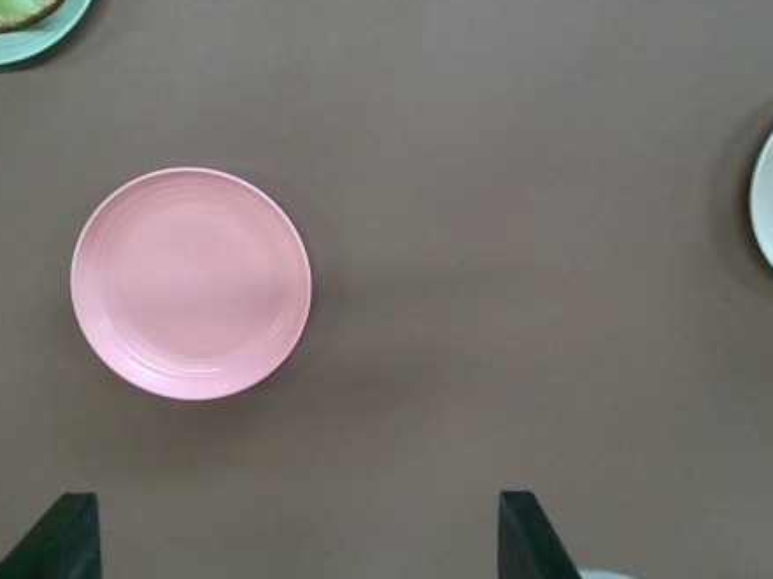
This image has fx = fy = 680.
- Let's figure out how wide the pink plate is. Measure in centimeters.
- Something like 19.9 centimetres.
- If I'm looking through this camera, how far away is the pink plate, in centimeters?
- Maybe 58.6 centimetres.
